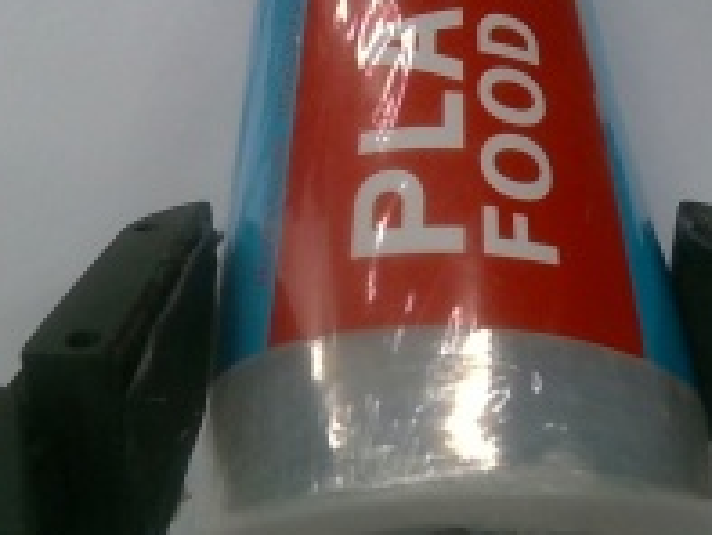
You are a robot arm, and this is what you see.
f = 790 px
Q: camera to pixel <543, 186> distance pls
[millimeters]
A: 79 mm
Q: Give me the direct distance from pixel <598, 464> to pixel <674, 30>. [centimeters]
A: 14.0 cm
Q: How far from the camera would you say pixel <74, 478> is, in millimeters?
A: 69 mm
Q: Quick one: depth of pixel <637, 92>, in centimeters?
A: 16.8 cm
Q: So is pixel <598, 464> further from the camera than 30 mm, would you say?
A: yes
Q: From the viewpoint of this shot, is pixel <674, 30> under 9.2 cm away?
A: no
